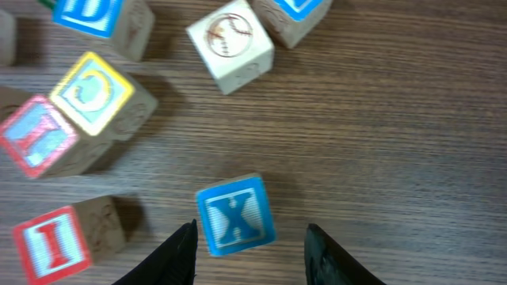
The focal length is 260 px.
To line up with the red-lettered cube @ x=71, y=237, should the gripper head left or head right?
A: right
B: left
B
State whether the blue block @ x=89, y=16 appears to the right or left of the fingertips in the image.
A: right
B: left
B
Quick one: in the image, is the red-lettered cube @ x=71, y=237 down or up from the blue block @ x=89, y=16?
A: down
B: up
A
